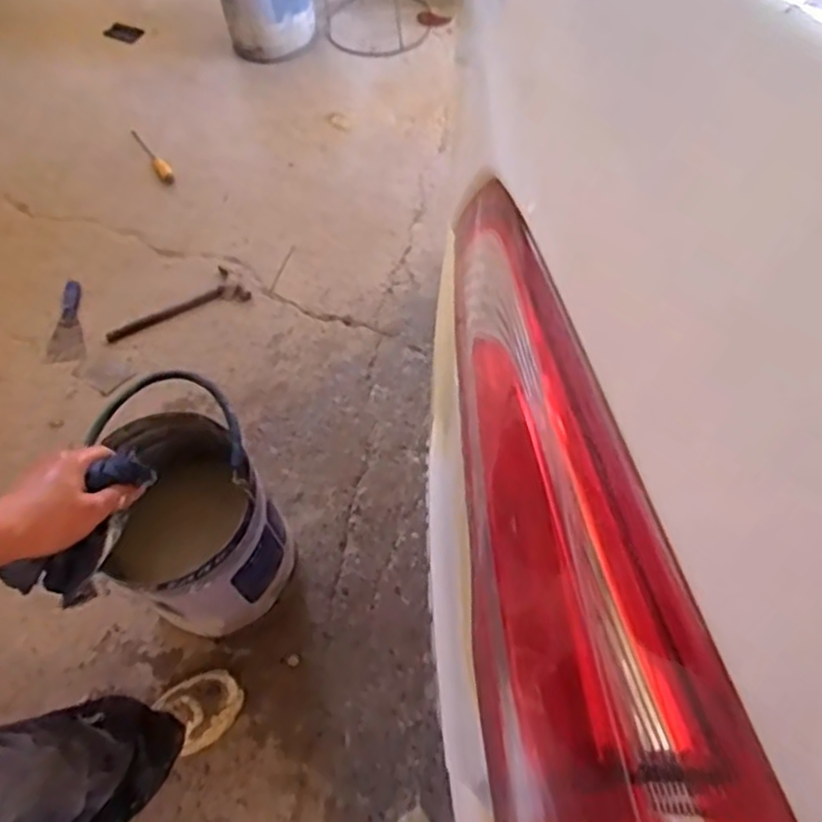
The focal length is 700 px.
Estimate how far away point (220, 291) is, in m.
1.575
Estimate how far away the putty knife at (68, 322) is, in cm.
159.2
